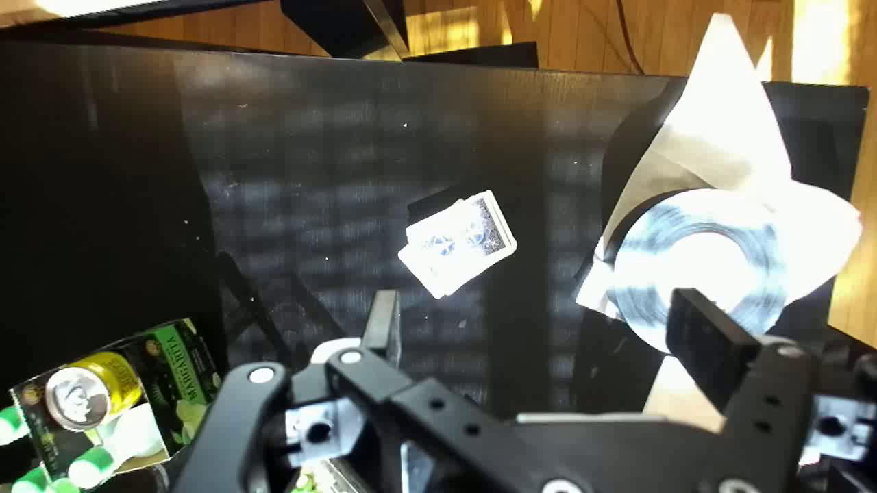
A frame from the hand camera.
1. How big is the cards along its longest side? Answer in a sentence.
Tip to tip, the cards measures about 11.1 cm.
2. Tell me the width of the cards in the real world. Answer in a sentence.
The estimated width of the cards is 7.8 cm.
